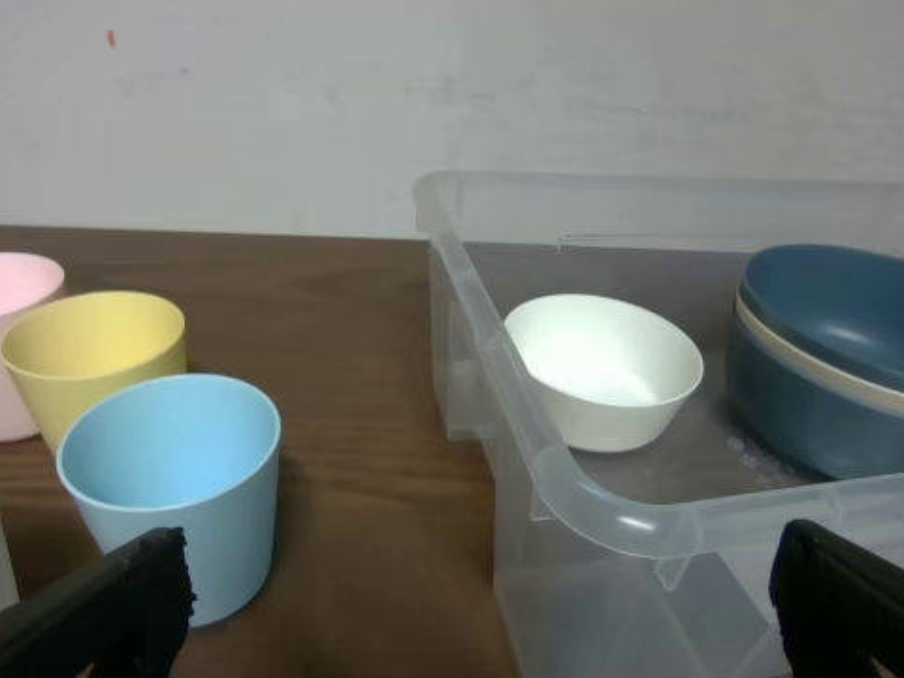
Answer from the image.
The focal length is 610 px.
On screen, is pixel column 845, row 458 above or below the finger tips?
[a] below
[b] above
[b] above
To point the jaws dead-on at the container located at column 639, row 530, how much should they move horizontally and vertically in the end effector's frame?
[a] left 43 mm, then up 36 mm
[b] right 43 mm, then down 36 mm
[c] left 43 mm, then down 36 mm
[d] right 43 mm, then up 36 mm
[b] right 43 mm, then down 36 mm
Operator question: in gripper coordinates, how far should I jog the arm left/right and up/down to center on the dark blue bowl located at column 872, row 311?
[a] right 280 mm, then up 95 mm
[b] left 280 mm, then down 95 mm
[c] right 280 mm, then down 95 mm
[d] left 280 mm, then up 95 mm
[c] right 280 mm, then down 95 mm
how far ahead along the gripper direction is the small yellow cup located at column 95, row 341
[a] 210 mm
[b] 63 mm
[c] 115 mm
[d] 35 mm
[a] 210 mm
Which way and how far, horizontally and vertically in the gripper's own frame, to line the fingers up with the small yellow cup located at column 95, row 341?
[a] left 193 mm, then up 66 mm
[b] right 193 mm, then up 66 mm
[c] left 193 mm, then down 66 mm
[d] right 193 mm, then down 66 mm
[c] left 193 mm, then down 66 mm
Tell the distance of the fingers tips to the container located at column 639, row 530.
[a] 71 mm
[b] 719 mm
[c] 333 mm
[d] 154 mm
[a] 71 mm
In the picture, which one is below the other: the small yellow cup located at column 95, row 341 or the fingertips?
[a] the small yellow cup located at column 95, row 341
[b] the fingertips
[b] the fingertips
